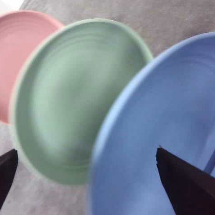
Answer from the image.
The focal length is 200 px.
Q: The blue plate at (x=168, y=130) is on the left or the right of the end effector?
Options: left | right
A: right
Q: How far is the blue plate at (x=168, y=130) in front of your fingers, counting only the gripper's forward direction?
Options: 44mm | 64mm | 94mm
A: 44mm
